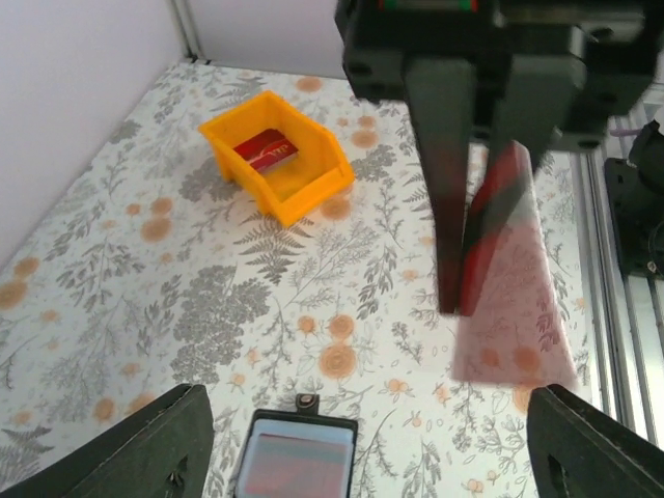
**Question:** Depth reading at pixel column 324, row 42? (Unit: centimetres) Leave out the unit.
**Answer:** 81.0

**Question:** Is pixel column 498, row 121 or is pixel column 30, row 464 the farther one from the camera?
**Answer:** pixel column 30, row 464

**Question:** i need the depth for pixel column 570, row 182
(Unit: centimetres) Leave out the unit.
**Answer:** 61.0

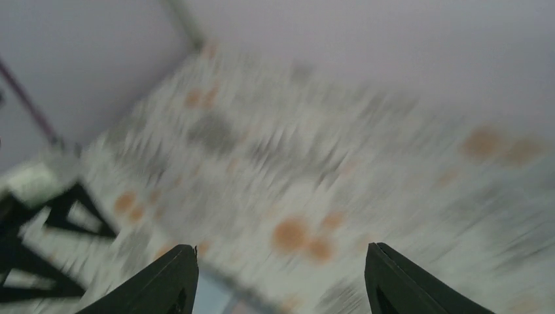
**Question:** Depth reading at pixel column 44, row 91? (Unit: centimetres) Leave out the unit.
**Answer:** 51.7

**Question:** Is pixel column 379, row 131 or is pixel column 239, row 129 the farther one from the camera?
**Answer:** pixel column 239, row 129

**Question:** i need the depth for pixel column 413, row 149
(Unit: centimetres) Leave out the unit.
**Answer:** 36.3

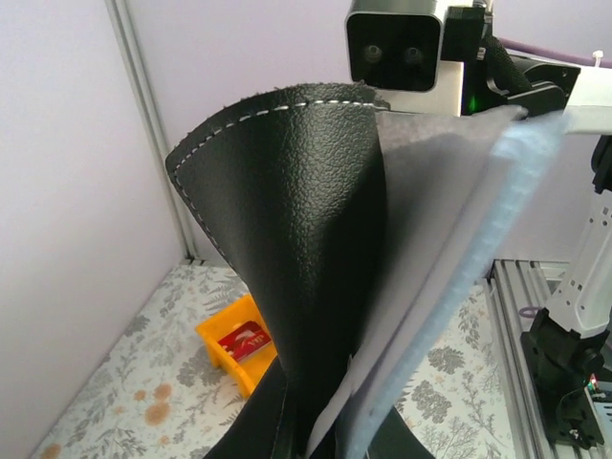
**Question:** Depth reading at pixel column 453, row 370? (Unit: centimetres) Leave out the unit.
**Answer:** 68.5

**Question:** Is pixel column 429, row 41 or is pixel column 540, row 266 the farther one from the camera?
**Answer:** pixel column 540, row 266

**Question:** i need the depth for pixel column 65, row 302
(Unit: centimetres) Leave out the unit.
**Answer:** 68.5

